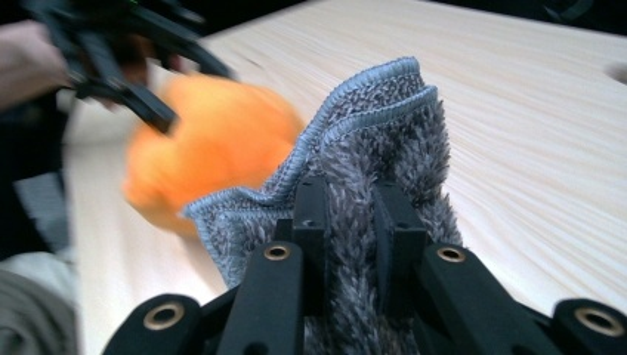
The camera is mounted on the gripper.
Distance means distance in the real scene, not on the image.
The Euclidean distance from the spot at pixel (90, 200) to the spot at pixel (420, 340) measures 12.8 inches.
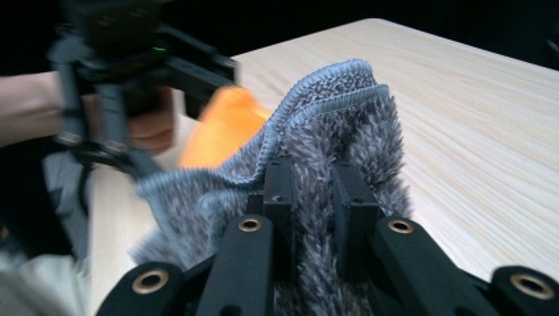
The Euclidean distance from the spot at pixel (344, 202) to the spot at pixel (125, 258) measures 9.1 inches.
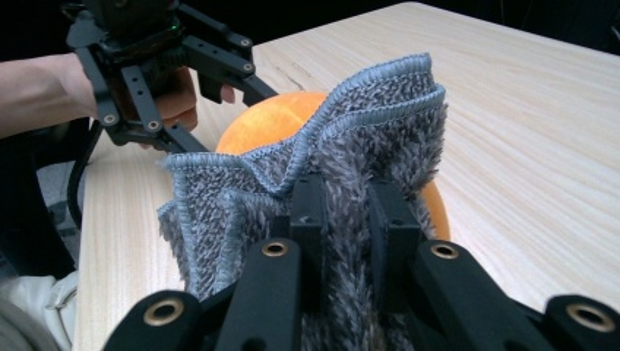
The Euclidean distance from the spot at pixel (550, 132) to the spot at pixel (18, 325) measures 20.3 inches.
